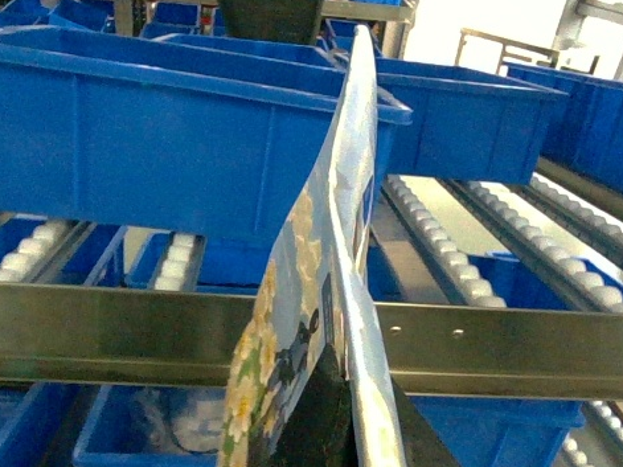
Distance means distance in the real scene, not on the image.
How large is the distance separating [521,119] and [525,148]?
5.1cm

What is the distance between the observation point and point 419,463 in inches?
2.67

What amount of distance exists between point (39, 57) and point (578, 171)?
37.33 inches

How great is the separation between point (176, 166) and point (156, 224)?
74 mm

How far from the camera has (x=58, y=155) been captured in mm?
537

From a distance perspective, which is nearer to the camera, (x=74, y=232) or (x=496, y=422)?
(x=74, y=232)

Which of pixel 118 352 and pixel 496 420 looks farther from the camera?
pixel 496 420

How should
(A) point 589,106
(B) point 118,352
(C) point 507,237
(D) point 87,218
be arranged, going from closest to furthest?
(B) point 118,352 → (D) point 87,218 → (C) point 507,237 → (A) point 589,106

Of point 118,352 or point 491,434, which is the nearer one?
point 118,352

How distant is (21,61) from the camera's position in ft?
1.57

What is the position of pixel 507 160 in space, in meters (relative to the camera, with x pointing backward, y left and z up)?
(-0.896, -0.328, 0.122)

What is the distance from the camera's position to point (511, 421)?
92.0 cm

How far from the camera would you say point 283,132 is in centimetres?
54.1

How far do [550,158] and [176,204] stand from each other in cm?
85.1

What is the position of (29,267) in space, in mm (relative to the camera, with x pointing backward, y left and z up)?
(-522, 282, -35)

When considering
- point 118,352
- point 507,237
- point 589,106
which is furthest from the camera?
point 589,106

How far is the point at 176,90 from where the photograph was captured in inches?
20.32

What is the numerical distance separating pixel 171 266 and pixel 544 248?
1.638 feet

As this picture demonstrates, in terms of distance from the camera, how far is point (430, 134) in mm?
864

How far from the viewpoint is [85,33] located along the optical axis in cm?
69.0

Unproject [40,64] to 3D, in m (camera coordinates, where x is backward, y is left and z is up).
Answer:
(-0.481, 0.250, 0.157)

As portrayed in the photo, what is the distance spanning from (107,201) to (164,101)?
13.1 cm

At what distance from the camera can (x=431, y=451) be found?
0.07m
